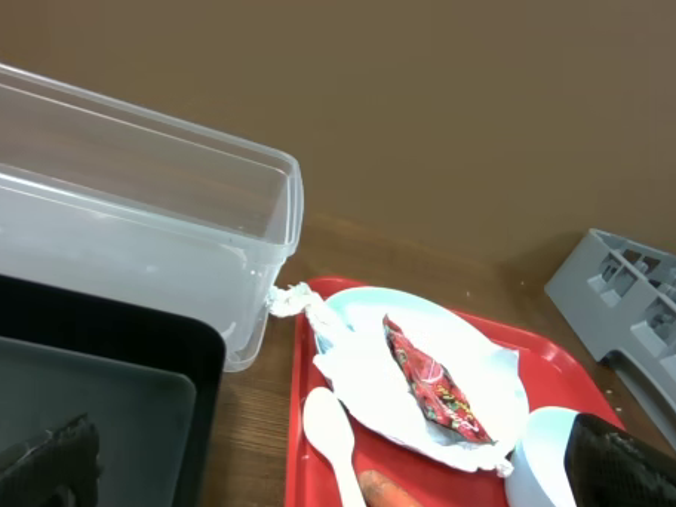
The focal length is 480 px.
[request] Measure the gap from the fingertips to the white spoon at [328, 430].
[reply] 22.5 centimetres
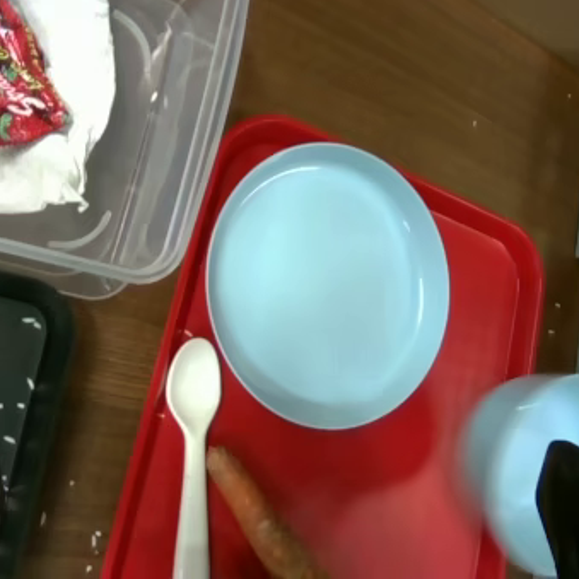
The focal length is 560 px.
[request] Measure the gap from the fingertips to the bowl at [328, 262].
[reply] 28.9 centimetres
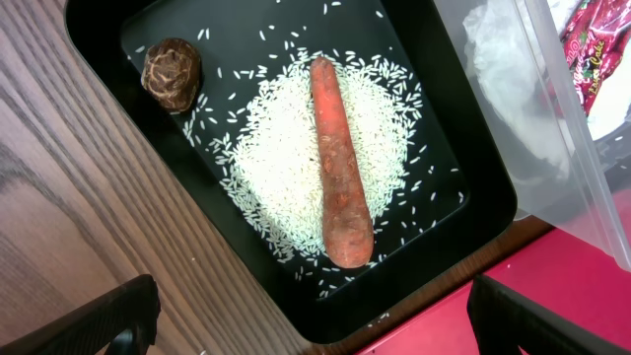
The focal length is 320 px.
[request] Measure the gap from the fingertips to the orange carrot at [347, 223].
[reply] 12.4 centimetres
